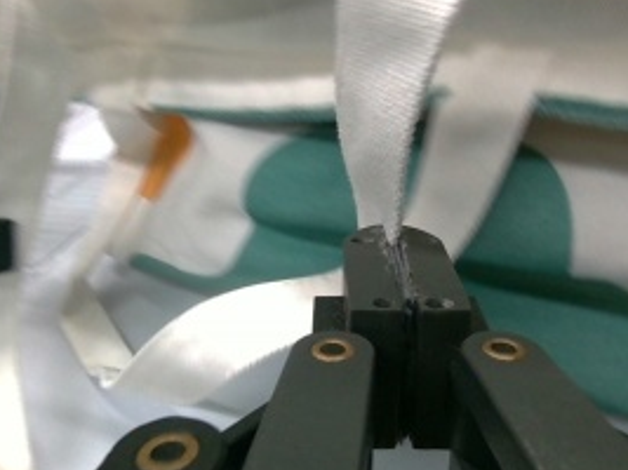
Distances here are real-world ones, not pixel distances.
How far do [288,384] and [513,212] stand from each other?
124 millimetres

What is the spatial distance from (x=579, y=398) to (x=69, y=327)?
0.30 m

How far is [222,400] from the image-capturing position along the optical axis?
0.22 metres

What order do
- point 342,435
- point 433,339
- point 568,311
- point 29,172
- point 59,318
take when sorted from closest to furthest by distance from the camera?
1. point 342,435
2. point 433,339
3. point 568,311
4. point 29,172
5. point 59,318

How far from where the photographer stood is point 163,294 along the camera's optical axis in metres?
0.30

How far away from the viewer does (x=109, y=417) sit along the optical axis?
23.6 cm

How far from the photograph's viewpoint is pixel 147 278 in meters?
0.32

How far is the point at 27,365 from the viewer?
28.3cm

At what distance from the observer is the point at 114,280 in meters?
0.33

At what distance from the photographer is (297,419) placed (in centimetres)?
5.8

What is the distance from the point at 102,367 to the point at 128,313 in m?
0.04

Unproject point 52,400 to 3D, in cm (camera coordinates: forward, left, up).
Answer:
(25.5, 12.5, -8.0)

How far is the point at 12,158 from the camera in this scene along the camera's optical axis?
216 mm

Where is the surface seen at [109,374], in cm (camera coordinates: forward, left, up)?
(25.8, 10.0, -6.9)

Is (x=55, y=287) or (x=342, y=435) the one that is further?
(x=55, y=287)

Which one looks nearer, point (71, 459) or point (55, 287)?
point (71, 459)
